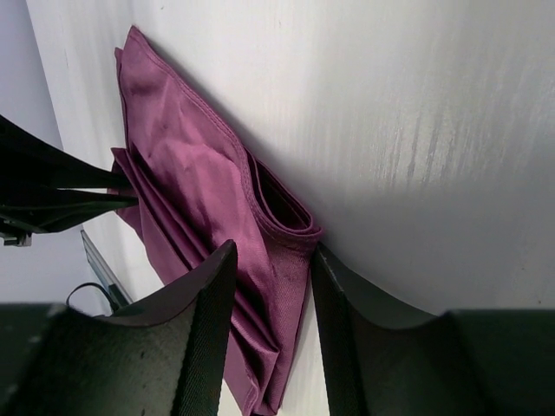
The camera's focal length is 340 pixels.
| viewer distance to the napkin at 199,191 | 0.21m |
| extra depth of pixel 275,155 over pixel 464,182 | 0.06m |
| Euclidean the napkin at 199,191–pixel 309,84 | 0.11m |
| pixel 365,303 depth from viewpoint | 0.08m |
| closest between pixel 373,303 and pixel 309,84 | Pixel 373,303 |
